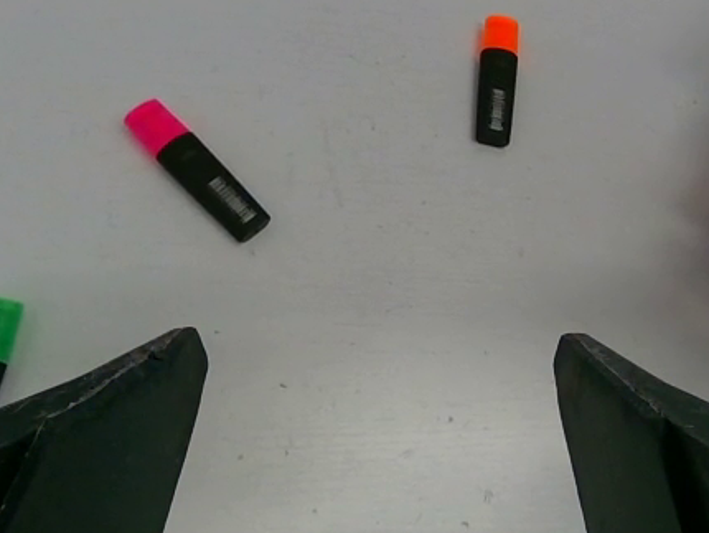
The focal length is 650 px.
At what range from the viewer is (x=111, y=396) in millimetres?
108

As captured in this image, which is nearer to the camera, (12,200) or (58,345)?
(58,345)

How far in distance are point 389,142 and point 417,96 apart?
0.045 meters

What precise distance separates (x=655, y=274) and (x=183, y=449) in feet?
1.183

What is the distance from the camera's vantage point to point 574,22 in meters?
0.498

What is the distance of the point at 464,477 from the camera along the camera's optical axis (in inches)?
13.68

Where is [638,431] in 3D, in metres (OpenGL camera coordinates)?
(0.043, -0.025, -0.095)

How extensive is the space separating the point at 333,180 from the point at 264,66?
9.7 cm

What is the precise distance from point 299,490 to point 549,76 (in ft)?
1.110

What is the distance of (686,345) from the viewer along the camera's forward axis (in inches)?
15.60

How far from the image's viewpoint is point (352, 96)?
440mm

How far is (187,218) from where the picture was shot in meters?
0.388

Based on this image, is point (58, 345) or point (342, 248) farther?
point (342, 248)

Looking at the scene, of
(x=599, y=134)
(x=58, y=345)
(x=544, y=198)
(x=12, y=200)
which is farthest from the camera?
(x=599, y=134)

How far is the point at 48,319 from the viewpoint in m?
0.355

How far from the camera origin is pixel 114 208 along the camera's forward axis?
0.385 m

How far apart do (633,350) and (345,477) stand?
0.638 feet

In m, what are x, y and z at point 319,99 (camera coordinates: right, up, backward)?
(-0.023, 0.111, -0.435)

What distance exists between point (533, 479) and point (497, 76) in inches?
10.51

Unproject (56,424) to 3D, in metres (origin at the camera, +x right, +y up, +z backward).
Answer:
(-0.041, -0.022, -0.093)

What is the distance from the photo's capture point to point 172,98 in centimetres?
42.1

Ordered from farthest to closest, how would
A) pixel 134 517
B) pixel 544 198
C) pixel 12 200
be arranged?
pixel 544 198 > pixel 12 200 > pixel 134 517
